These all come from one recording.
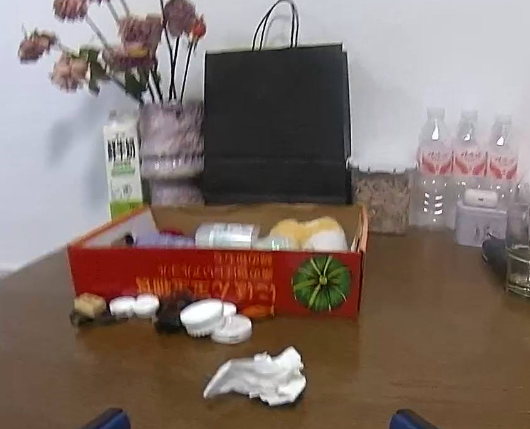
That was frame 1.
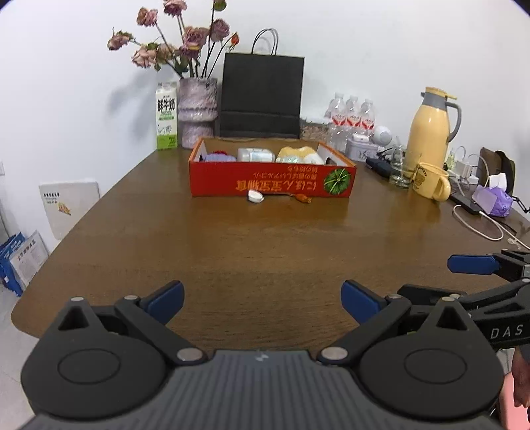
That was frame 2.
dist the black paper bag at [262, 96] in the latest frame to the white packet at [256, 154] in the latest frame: 256 millimetres
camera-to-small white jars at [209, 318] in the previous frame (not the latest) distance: 416 millimetres
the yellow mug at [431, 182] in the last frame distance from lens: 539 millimetres
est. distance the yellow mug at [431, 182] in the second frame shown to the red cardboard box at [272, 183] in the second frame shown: 435 millimetres
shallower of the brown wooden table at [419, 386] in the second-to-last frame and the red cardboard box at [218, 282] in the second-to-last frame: The brown wooden table
